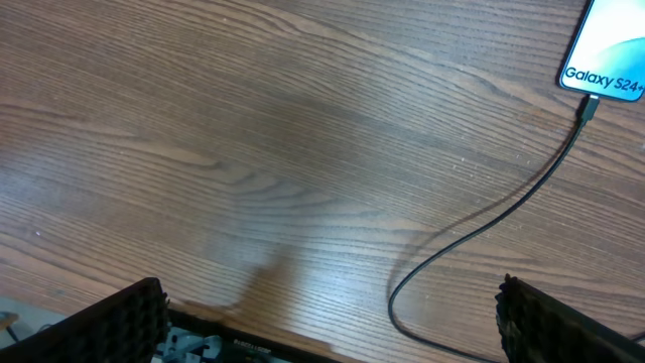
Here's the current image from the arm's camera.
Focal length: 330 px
Q1. Compute the lateral displacement of the phone from the center of the fingertips. Use a full sentence.
A1. To line the gripper up with the phone, it needs to move 10.0 inches right.

Q2. Where along the depth axis is the phone, counting from the camera? Use a full sentence.
A2. Looking through the camera, the phone is about 11.6 inches away.

Q3. Measure how far the phone sits above or below the gripper's centerline in the wrist view. Use a full sentence.
A3. To line the gripper up with the phone in its own frame, it must move 1.3 inches up.

